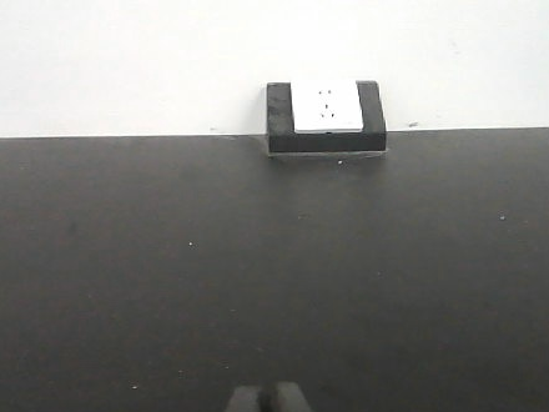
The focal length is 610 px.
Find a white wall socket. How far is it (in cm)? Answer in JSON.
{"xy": [326, 106], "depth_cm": 77.9}
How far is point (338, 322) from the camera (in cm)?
42.7
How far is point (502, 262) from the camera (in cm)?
50.4
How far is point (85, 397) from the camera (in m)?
0.360
